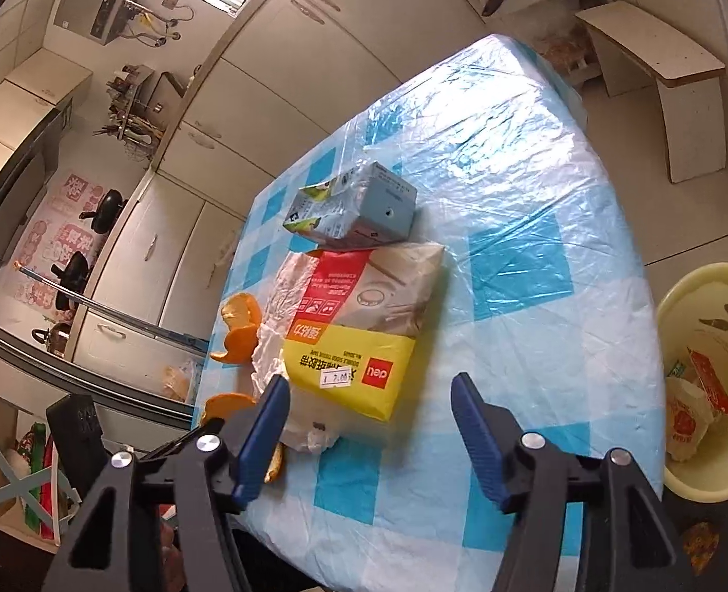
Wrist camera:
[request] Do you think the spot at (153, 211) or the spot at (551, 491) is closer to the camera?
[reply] the spot at (551, 491)
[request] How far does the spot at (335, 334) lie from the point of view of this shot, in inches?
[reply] 7.4 inches
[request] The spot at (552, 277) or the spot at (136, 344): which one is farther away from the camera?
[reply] the spot at (136, 344)
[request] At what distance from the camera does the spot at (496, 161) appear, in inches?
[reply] 7.3 inches
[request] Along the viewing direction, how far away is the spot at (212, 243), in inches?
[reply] 56.8 inches
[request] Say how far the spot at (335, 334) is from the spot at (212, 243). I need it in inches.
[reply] 58.5 inches
